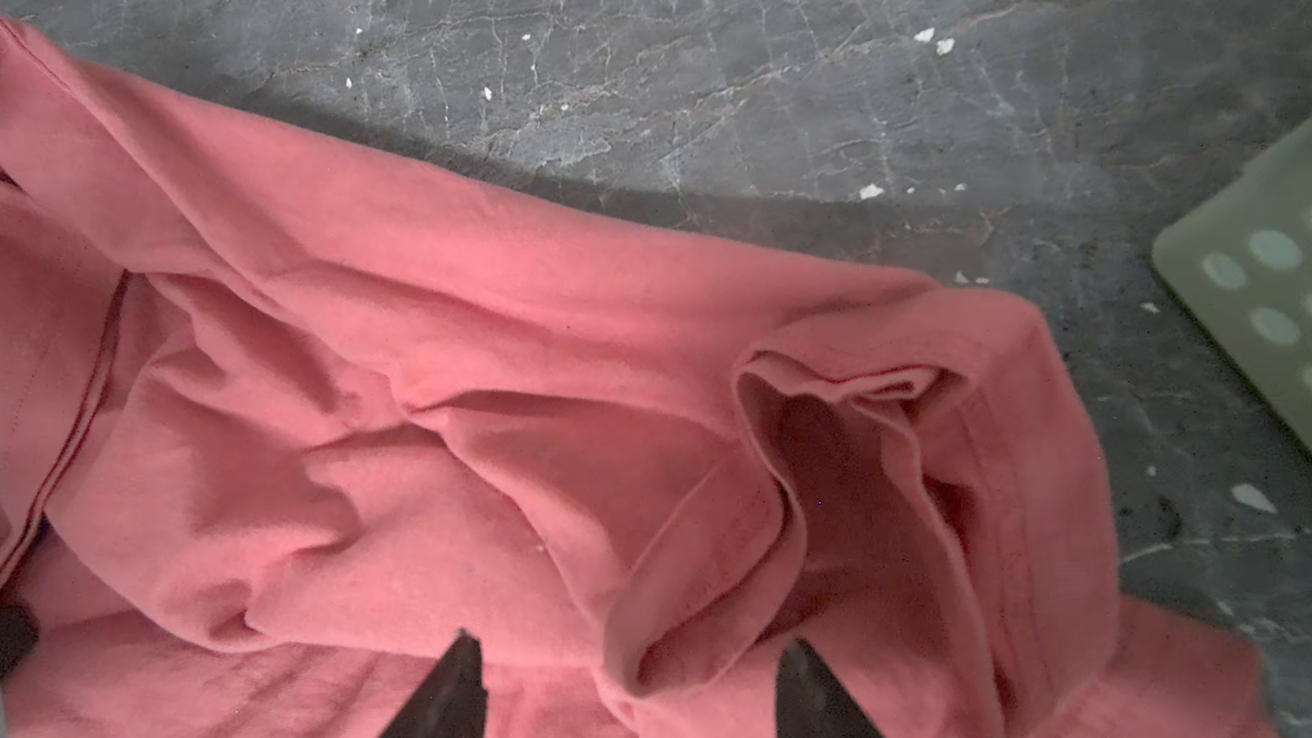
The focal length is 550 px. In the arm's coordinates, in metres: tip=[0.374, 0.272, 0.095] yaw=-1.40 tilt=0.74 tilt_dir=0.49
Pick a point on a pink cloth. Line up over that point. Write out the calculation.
Pink cloth: at (363, 403)
Spot straight below the gripper: (700, 579)
Gap right in the picture: about -0.121 m
Gap up in the picture: about 0.055 m
Picture right, in the arm's axes = (cos(yaw), sin(yaw)) = (cos(-1.40), sin(-1.40)) = (0.170, -0.985)
Picture up, in the arm's axes = (-sin(yaw), cos(yaw)) = (0.985, 0.170)
Move = gap right * picture right + gap up * picture up = -0.121 * (0.170, -0.985) + 0.055 * (0.985, 0.170) = (0.034, 0.129) m
Target = tip + move = (0.374, 0.272) + (0.034, 0.129) = (0.408, 0.401) m
Distance to move = sqrt(0.034^2 + 0.129^2) = 0.133 m
Lined up before moving (within 0.02 m)? 0.133 >= 0.02, so no
